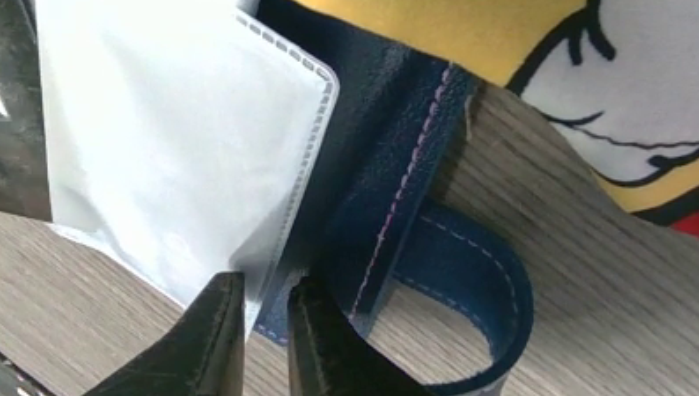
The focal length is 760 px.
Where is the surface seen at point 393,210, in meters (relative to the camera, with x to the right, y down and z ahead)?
(0.007, 0.002, 0.120)

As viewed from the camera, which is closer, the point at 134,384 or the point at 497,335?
the point at 134,384

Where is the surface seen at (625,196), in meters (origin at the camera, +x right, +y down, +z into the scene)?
(0.033, 0.000, 0.095)

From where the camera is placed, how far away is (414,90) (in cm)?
10.5

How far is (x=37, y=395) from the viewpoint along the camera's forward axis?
302 mm

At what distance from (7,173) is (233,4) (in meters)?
0.08

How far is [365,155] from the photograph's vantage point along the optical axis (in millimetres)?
115

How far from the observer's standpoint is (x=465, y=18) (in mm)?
74

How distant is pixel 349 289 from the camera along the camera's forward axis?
137 mm

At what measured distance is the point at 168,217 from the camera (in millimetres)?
143

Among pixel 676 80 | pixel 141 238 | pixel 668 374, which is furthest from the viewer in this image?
pixel 141 238

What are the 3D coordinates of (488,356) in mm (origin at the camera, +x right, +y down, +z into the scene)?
(25, 29, 144)

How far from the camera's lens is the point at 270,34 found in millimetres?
103

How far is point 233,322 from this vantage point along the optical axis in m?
0.12

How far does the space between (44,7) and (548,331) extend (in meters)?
0.10

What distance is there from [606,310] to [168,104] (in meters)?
0.08

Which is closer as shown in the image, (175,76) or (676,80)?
(676,80)

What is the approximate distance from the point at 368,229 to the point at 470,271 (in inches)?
0.69

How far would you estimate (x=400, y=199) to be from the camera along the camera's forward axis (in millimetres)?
118

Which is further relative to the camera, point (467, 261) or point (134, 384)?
point (467, 261)

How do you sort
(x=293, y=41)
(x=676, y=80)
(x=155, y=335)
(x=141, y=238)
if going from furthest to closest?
(x=155, y=335)
(x=141, y=238)
(x=293, y=41)
(x=676, y=80)

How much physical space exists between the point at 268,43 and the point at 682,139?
0.05 m

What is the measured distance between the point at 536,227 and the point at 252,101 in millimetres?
46
